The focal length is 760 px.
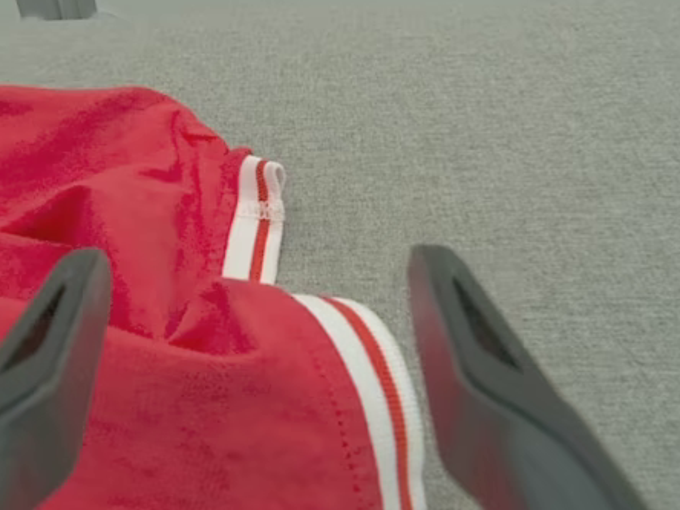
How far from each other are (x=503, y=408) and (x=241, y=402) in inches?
2.34

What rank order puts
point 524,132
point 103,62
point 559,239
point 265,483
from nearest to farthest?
point 265,483, point 559,239, point 524,132, point 103,62

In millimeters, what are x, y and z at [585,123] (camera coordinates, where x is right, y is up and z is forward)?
(89, 49, 291)

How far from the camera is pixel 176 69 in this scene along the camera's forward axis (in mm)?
323

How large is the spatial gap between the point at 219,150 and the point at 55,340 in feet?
0.55

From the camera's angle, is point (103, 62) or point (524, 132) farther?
point (103, 62)

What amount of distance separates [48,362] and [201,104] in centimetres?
22.6

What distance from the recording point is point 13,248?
185mm

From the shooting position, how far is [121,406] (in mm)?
133

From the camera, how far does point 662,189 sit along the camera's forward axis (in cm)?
26.2

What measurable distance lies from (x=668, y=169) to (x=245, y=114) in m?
0.15

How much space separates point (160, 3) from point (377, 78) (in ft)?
1.45

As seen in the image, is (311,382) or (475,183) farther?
(475,183)

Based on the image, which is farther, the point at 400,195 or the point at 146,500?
the point at 400,195

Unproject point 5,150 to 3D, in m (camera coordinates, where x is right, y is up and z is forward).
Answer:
(-0.098, 0.030, 0.210)

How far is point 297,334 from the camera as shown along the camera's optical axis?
0.14 m

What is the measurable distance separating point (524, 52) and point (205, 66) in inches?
5.48

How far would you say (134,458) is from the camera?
13.3 cm

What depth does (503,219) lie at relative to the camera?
246mm

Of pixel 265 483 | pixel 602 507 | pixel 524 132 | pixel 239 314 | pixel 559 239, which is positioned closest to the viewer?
pixel 602 507

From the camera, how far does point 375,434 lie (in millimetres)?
138

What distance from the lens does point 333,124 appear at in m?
0.29

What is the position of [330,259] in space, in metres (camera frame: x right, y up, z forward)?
(-0.003, -0.002, 0.229)
